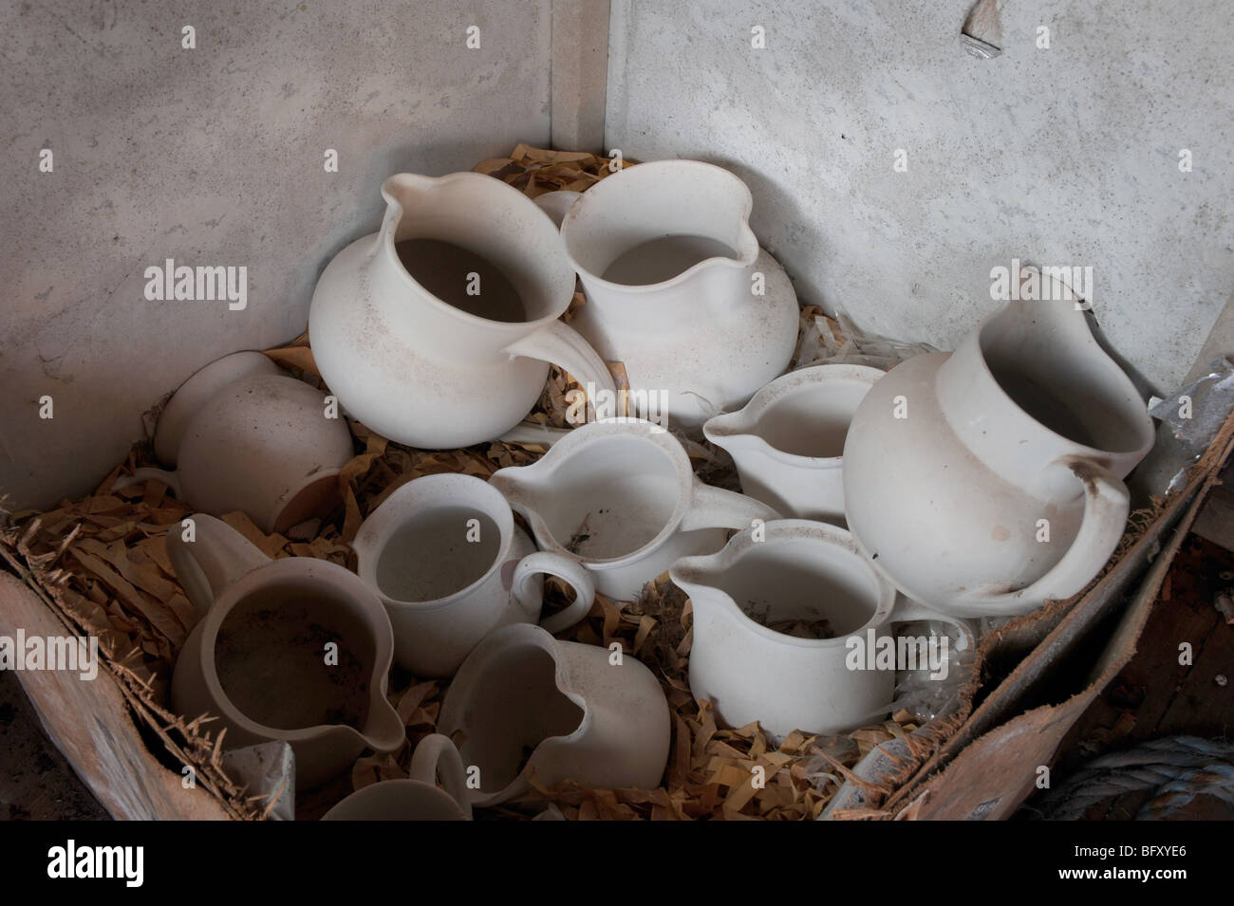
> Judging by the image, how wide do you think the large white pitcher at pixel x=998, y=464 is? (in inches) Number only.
6.3
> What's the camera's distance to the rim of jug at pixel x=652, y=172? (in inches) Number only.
40.5
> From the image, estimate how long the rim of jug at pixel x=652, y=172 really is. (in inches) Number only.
4.6
